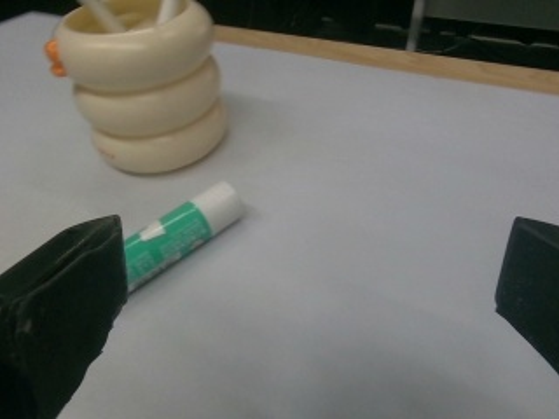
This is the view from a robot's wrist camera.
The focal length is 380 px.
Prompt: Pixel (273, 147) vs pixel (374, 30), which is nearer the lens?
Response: Pixel (273, 147).

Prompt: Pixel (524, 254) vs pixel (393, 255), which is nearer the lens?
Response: Pixel (524, 254).

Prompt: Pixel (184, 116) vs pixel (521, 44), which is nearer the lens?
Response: Pixel (184, 116).

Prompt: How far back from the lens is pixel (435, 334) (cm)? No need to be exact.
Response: 18 centimetres.

